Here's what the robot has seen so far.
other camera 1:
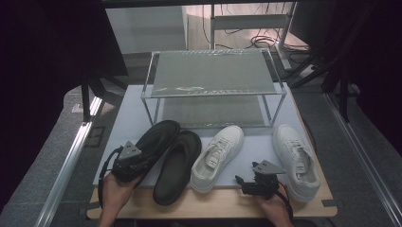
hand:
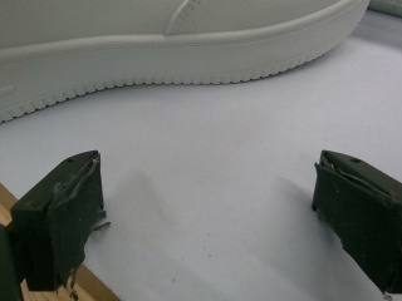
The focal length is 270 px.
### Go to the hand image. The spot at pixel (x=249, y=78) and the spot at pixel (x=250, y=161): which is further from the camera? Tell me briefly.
Farther: the spot at pixel (x=249, y=78)

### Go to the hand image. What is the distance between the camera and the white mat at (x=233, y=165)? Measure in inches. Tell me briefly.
About 4.6 inches.

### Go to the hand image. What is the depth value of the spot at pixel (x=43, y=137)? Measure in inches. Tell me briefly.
4.8 inches.

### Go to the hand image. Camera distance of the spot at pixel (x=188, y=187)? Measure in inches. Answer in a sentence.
The spot at pixel (x=188, y=187) sits about 4.3 inches away.

